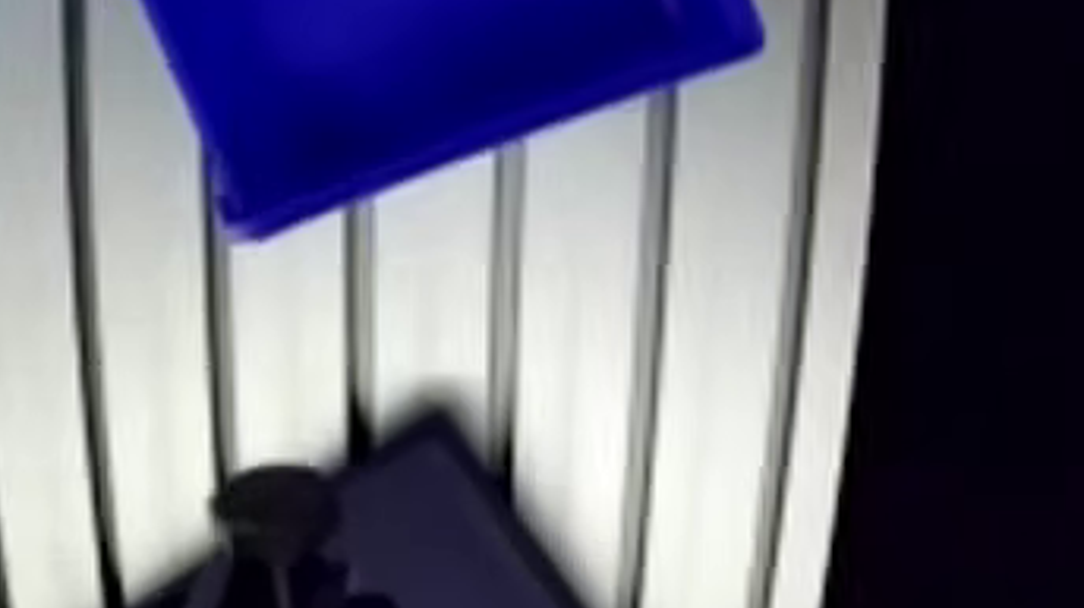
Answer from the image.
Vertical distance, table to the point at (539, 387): 0.0 inches
